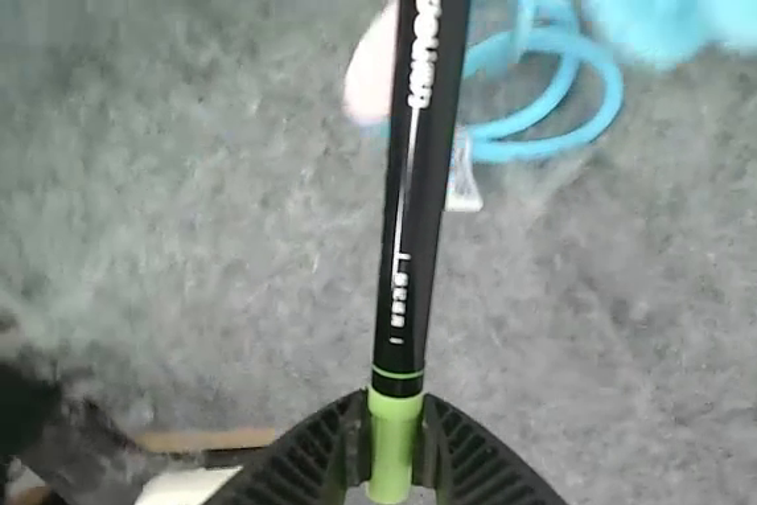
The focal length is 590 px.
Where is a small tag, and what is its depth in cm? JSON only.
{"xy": [463, 191], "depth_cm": 19.7}
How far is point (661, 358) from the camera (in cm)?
22.2
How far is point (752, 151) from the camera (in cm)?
19.5
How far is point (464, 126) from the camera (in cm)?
18.9
